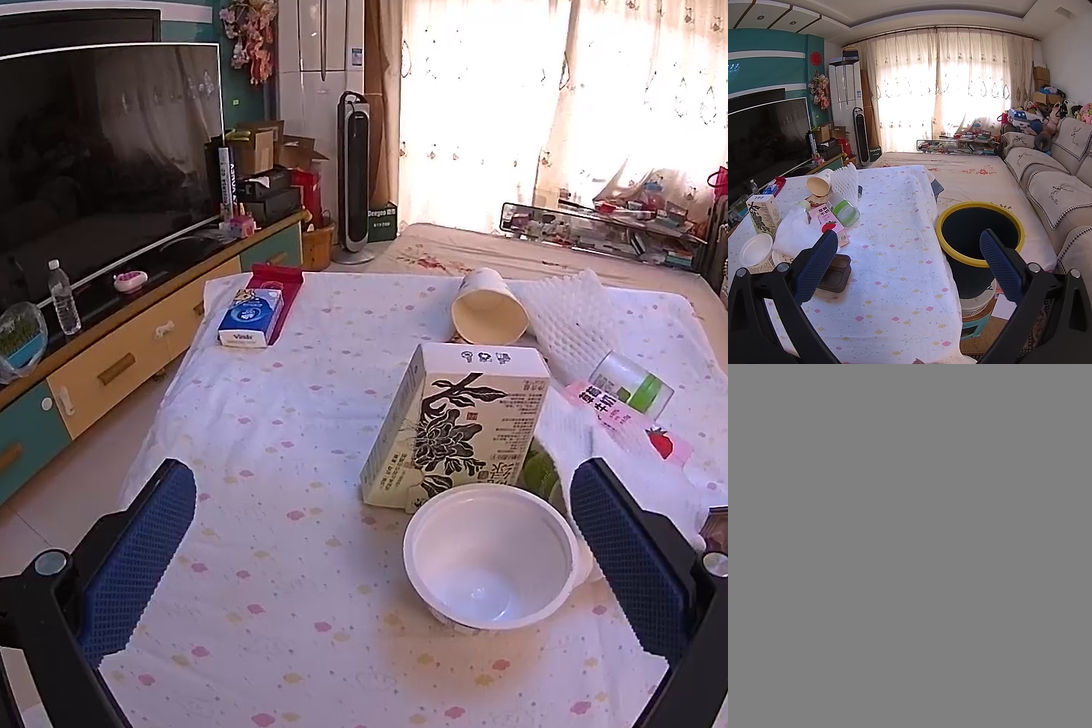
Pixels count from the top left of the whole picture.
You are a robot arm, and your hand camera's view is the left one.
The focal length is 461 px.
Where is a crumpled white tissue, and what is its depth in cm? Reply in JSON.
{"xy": [575, 431], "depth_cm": 28.2}
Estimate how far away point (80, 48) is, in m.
1.082
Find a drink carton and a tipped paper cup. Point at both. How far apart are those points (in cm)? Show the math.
Drink carton: at (459, 424), depth ≈ 25.6 cm
Tipped paper cup: at (488, 312), depth ≈ 46.0 cm
Gap in the image plane ≈ 10.2 cm
Depth gap = 46.0 - 25.6 = 20.4 cm
Distance = √(gap in the image plane² + depth gap²) = √(10.2² + 20.4²) = 22.8 cm
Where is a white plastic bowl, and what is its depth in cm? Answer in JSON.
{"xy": [488, 570], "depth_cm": 25.8}
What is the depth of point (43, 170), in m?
1.138
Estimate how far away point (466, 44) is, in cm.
240.3
